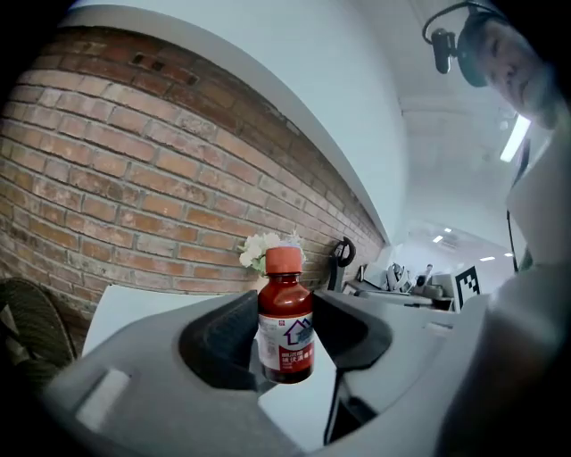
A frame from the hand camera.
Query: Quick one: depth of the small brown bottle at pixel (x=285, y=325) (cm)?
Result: 8.2
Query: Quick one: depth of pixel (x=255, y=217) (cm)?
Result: 47.4
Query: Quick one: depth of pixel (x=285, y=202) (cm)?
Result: 53.5
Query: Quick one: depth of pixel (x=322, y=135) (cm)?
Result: 40.2
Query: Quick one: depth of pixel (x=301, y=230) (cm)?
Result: 64.2
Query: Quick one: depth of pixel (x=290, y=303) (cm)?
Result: 8.7
